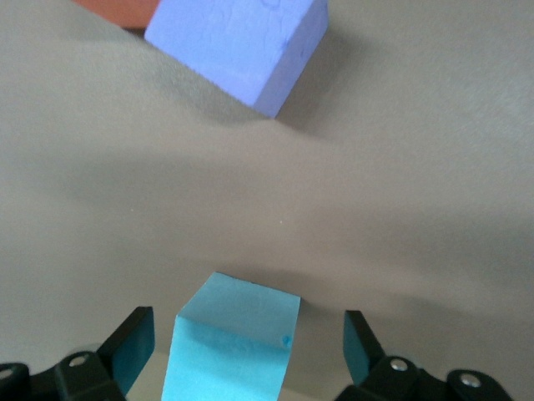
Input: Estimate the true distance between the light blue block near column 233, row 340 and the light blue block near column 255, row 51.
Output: Roughly 13.6 centimetres.
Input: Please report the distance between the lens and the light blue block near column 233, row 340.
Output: Around 16.3 centimetres.
